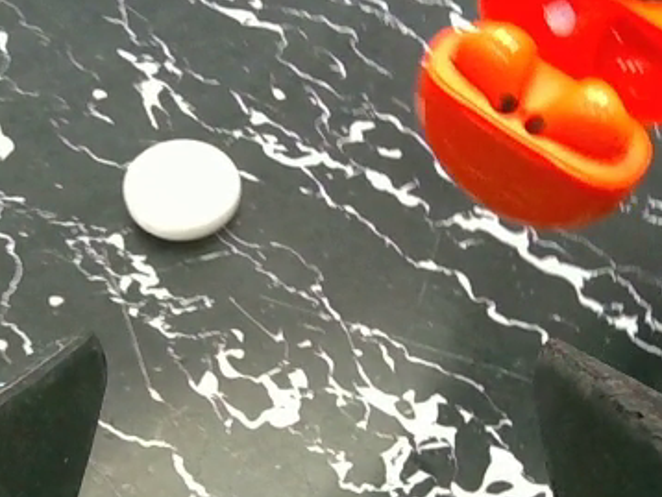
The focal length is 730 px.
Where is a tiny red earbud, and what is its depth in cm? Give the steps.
Location: (494, 54)
Edges: (472, 29), (526, 88)
Span in the image = sqrt((526 - 472)^2 + (88 - 29)^2) = 80 px
Actual span: about 1.6 cm
Depth = focal length * actual span / span in the image = 730 * 1.6 / 80 = 14.6 cm
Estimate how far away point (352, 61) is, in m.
0.390
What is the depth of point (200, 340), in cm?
28.3
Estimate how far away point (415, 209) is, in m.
0.329
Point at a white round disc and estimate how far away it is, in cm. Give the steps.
Location: (182, 187)
Edges: (122, 190), (241, 190)
Span in the image = 241 - 122 = 119 px
Actual span: about 5.0 cm
Depth = focal length * actual span / span in the image = 730 * 5.0 / 119 = 30.7 cm
